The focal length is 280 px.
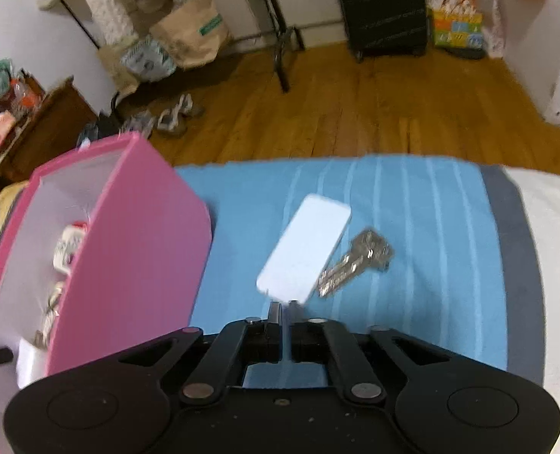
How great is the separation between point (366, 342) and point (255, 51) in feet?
5.25

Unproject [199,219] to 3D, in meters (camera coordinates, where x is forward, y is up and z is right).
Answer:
(0.215, 0.006, -0.062)

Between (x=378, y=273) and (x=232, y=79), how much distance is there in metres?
1.33

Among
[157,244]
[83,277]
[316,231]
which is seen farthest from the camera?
[316,231]

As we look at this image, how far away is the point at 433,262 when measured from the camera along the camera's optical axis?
166 millimetres

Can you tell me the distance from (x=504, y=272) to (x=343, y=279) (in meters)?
0.11

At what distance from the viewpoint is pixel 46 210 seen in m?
0.25

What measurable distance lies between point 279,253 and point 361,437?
16.4 cm

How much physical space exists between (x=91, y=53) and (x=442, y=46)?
5.762ft

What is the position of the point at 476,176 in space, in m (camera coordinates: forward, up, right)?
(0.191, 0.044, 0.160)

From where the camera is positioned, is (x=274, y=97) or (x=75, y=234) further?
(x=274, y=97)

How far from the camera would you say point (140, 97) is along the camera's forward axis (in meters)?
1.41

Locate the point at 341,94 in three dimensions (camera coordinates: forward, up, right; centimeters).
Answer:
(95.2, 49.0, 22.2)

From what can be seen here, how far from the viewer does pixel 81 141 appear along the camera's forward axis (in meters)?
0.78

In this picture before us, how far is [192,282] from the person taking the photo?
0.21 meters

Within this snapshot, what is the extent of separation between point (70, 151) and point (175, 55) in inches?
24.05

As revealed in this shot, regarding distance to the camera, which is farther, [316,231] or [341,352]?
[316,231]

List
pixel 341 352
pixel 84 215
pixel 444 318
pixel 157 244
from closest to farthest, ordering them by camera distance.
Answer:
pixel 341 352 → pixel 444 318 → pixel 157 244 → pixel 84 215

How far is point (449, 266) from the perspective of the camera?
0.16 meters

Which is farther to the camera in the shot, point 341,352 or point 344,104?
point 344,104

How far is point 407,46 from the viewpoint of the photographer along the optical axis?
3.091ft

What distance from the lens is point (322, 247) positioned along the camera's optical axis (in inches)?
7.64

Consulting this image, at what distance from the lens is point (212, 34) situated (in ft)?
3.34
